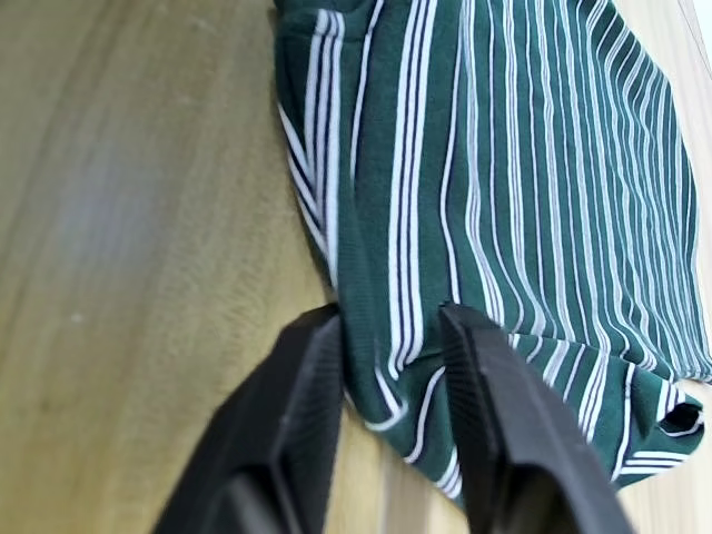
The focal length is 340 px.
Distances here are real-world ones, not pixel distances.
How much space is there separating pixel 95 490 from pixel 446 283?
0.117 metres

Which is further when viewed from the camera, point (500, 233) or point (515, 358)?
point (500, 233)

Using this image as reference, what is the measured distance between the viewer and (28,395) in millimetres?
77

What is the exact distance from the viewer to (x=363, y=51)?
11.3 centimetres

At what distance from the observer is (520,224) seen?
0.176 metres

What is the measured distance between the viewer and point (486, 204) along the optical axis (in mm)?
161

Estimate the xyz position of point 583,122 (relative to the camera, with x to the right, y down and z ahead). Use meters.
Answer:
(0.149, -0.111, 0.231)

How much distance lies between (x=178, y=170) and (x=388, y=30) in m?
0.088

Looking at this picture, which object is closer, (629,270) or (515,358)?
(515,358)

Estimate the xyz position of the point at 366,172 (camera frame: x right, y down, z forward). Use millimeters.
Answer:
(0, -38, 115)

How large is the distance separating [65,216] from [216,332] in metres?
0.044

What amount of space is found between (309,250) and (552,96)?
0.657ft

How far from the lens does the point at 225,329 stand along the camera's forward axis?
9.5 cm

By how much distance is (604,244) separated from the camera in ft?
0.718

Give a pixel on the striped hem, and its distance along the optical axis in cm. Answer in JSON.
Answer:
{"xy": [490, 167], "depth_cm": 16.9}

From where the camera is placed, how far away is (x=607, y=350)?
0.186m

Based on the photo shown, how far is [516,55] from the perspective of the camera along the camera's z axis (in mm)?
191

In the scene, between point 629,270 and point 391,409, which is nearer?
point 391,409
